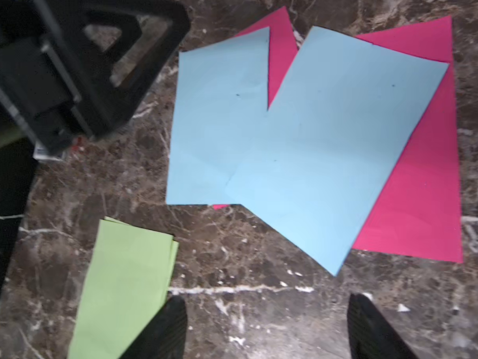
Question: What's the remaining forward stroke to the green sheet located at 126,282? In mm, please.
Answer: Looks like 181 millimetres.

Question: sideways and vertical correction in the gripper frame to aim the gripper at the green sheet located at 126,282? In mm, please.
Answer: Shift 184 millimetres left and 214 millimetres down.

